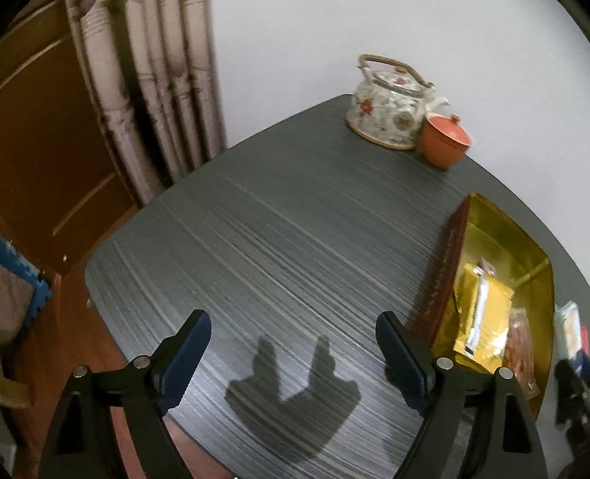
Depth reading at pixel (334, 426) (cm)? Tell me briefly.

It's 15 cm away.

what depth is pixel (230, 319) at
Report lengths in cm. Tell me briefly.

Estimated at 19 cm.

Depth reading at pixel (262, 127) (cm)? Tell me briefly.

75 cm, roughly.

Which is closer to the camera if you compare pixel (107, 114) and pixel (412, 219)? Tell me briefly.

Closer: pixel (412, 219)

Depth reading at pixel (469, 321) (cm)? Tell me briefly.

Roughly 15 cm from the viewpoint.

